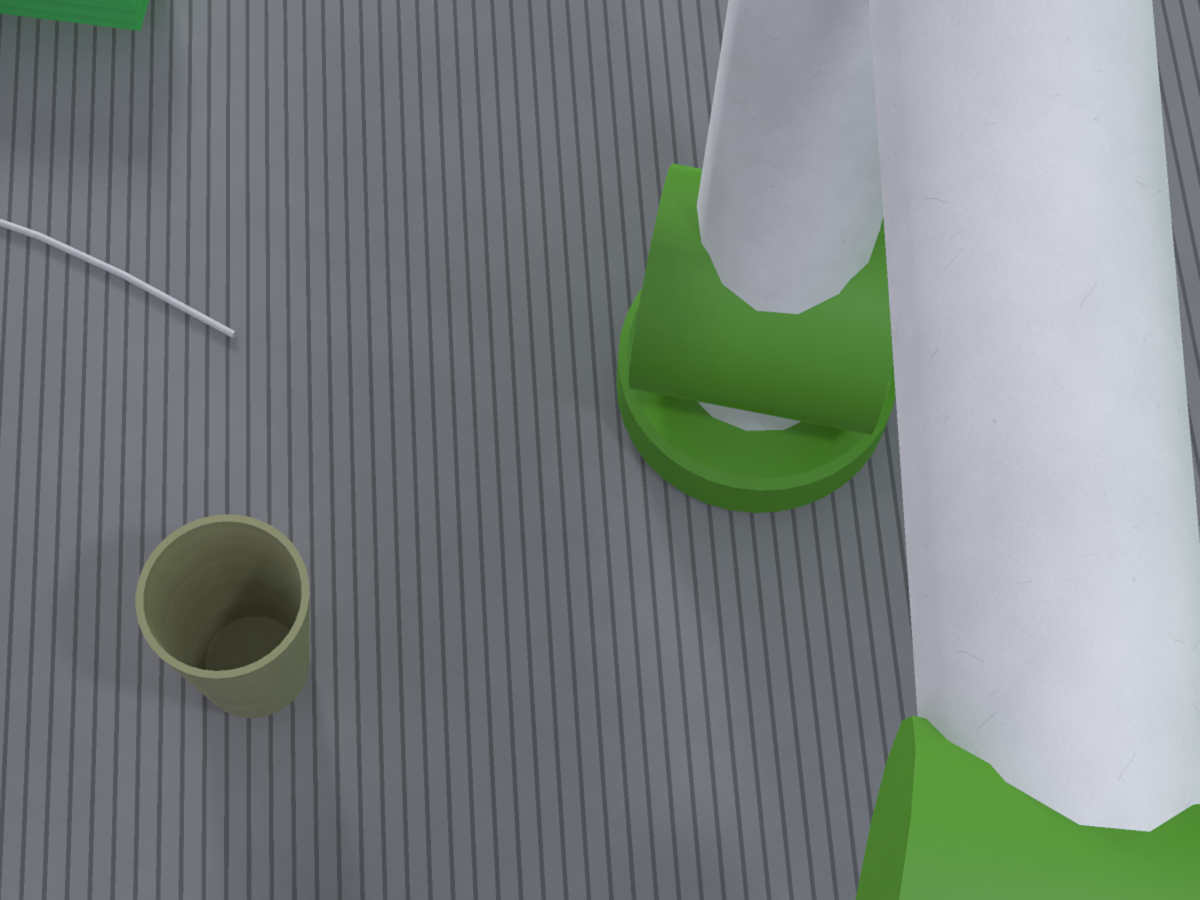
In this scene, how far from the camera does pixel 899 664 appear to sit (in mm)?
899

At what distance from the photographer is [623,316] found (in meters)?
0.963

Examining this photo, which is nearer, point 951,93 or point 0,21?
point 951,93

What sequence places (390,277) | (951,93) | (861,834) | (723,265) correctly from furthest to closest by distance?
(390,277) > (861,834) > (723,265) > (951,93)

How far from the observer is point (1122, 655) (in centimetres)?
48.8

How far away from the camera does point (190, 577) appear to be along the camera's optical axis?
33.26 inches

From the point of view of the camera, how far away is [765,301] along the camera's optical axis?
0.815 m

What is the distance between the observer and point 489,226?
980 mm

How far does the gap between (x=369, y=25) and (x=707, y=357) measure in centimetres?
30.4

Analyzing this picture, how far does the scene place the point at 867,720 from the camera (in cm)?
88.9

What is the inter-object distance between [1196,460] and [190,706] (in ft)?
1.525

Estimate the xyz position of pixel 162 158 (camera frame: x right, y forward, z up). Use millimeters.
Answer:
(-211, 991, 141)

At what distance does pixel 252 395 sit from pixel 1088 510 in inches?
20.88

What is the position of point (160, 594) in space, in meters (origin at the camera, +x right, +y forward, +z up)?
(-0.177, 0.826, -0.058)

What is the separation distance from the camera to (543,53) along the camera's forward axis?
1.019 metres

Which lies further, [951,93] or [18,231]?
[18,231]

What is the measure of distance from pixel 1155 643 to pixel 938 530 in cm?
5.8
